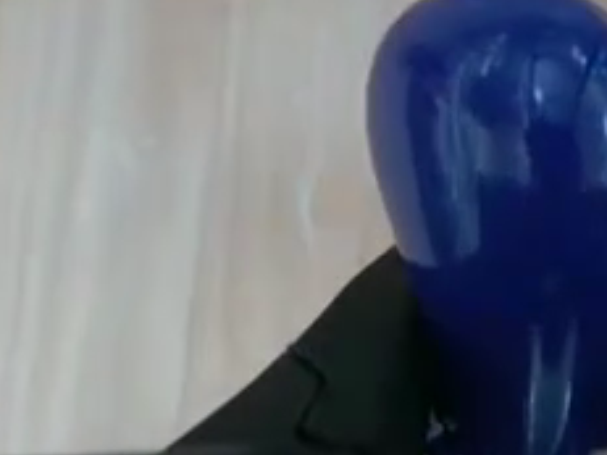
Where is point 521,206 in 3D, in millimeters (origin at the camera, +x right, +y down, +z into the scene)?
(18, -2, 70)

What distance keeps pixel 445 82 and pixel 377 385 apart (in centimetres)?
2.6

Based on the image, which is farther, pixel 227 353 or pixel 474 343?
pixel 227 353

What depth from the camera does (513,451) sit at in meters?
0.082

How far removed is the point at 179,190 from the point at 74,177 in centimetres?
2.2

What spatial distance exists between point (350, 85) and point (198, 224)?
42mm

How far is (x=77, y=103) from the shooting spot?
18.2cm

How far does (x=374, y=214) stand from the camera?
0.573ft

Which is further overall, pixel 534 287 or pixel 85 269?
pixel 85 269

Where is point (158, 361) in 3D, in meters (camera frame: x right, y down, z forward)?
(-0.029, 0.027, 0.189)

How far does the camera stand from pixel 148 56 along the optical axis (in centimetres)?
17.8

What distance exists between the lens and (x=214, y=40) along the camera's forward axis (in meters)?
0.175

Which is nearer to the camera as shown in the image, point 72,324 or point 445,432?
point 445,432

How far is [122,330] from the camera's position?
189mm

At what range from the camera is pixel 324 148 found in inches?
6.86

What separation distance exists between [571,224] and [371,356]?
0.021m

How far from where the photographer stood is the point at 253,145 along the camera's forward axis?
0.177m

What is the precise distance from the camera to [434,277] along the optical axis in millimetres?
79

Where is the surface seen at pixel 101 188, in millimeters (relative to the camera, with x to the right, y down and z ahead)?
(-40, -9, 184)

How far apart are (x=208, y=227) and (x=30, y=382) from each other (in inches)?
1.99
